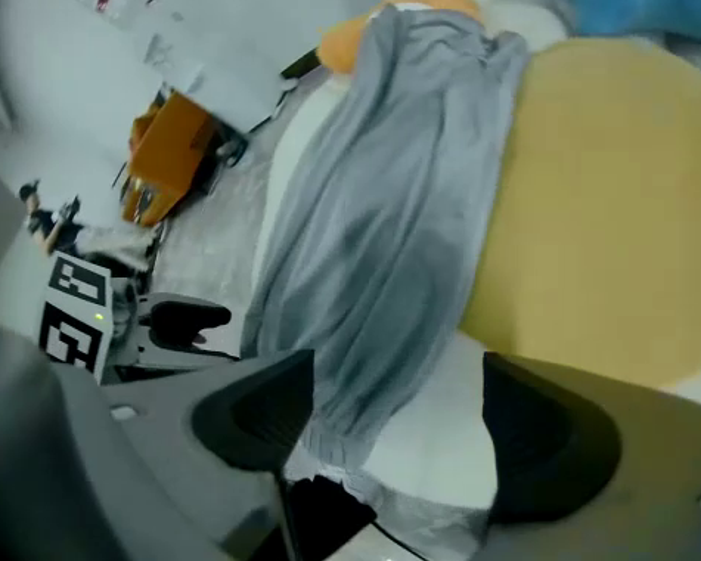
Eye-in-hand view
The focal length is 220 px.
- quick check: pixel x=292, y=50 or pixel x=350, y=73 closer to cam? Reply in plain English.
- Closer: pixel x=350, y=73
- please estimate depth for pixel x=532, y=263
No need to be exact. Reply in plain English.
- About 11 centimetres.
- From where this photo was taken, how far away is pixel x=229, y=180? No need to be exact. Reply in plain English.
- Estimated at 112 centimetres.
- Tell me how far into the scene pixel x=188, y=291 sits, measured from the camera. No need to be exact. Reply in plain English.
- Its depth is about 119 centimetres.
- From where the camera is, is pixel x=517, y=251 the more distant one compared to pixel x=253, y=202? Return a boolean.
- false
